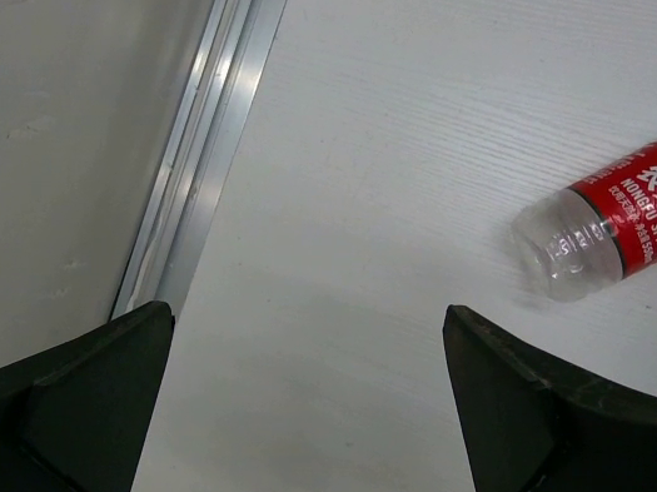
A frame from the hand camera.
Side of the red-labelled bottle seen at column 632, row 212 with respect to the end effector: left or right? Right.
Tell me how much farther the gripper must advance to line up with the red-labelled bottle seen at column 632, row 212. 0.102 m.
